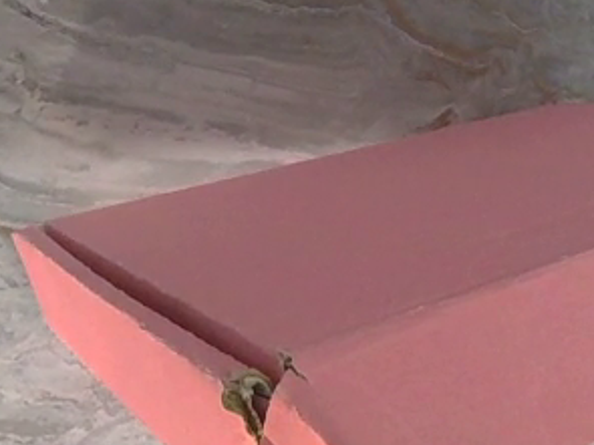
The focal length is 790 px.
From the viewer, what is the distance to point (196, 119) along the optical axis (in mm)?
229

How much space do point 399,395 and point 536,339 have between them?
0.081 ft

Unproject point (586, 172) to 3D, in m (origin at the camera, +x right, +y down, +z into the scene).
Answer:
(0.066, -0.011, 0.177)

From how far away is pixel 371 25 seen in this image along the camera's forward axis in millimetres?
247

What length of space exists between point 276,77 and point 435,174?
6.5 centimetres

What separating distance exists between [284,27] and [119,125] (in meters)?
0.056

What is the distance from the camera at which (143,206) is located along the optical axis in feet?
0.692

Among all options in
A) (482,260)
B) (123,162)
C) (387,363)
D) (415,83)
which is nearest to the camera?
(387,363)

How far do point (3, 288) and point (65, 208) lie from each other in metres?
0.027

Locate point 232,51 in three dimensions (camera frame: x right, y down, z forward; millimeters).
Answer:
(-18, -49, 228)

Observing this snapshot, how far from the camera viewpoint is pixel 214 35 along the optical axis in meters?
0.224

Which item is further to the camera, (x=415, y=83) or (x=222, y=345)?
(x=415, y=83)

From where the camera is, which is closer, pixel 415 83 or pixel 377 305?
pixel 377 305

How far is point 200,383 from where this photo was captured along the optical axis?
116 mm

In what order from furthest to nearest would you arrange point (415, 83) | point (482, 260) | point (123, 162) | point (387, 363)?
point (415, 83), point (123, 162), point (482, 260), point (387, 363)

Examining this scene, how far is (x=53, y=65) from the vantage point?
20.6 cm

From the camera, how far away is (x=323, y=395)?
9.8 centimetres

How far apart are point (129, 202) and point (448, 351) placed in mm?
135

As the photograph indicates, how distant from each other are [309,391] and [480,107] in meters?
0.202

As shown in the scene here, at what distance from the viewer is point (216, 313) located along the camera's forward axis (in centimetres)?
12.1

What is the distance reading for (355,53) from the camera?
0.247 meters

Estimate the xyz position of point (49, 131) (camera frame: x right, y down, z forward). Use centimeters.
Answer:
(-6.5, -2.4, 21.1)
